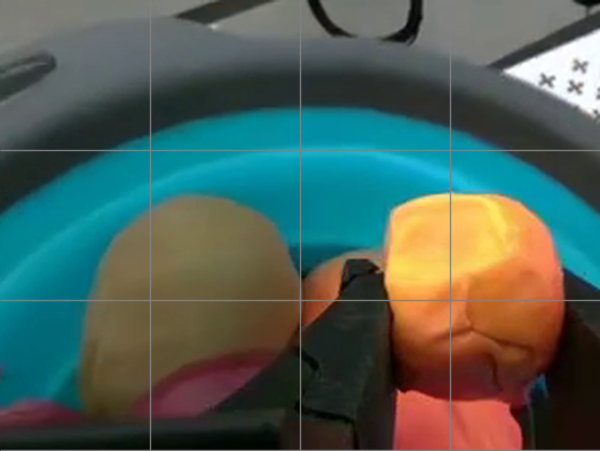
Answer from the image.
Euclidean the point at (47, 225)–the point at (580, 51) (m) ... 0.20
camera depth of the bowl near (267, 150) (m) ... 0.17
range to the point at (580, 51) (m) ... 0.24
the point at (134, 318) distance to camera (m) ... 0.14
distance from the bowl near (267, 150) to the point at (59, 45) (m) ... 0.06
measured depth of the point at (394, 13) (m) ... 1.58
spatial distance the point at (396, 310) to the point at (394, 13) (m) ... 1.60
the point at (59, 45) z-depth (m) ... 0.17
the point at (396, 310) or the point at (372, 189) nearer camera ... point at (396, 310)
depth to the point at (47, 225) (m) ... 0.17
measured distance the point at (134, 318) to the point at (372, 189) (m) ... 0.07
